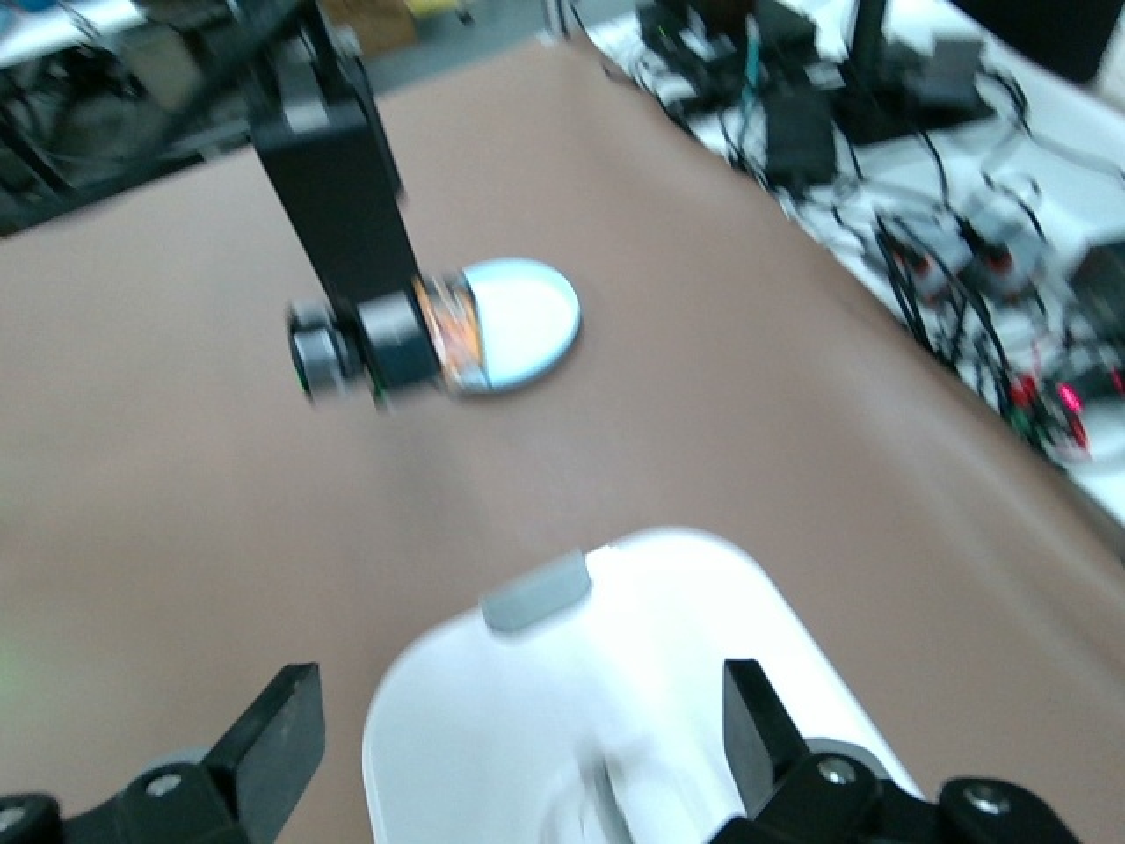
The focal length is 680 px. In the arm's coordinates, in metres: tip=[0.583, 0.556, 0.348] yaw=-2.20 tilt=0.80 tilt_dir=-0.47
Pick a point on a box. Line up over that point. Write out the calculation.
Box: at (616, 704)
Where the gripper would land: (614, 810)
Gap right in the image ≈ 0.004 m
Gap up in the image ≈ 0.047 m
Image right, in the arm's axes = (cos(yaw), sin(yaw)) = (cos(-2.20), sin(-2.20)) = (-0.589, -0.808)
Image up, in the arm's axes = (-sin(yaw), cos(yaw)) = (0.808, -0.589)
Move = gap right × image right + gap up × image up = 0.004 × (-0.589, -0.808) + 0.047 × (0.808, -0.589) = (0.036, -0.031) m
Goal = tip + move = (0.583, 0.556) + (0.036, -0.031) = (0.619, 0.525) m
Length of the move = √(0.036² + (-0.031)²) = 0.048 m
Already lined up (within 0.02 m)? 0.048 ≥ 0.02, so no
